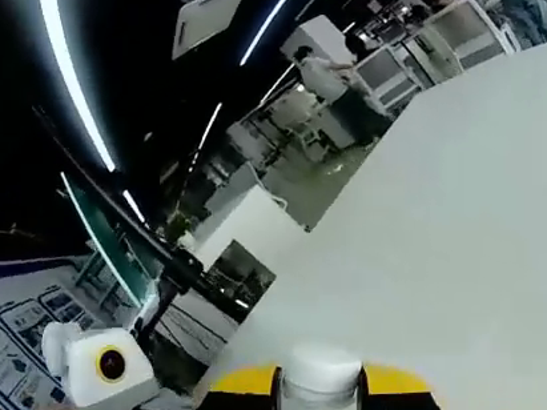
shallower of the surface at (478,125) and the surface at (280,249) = surface at (478,125)
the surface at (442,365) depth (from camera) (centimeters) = 14
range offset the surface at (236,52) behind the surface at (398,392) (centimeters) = 443
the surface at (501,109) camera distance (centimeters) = 30
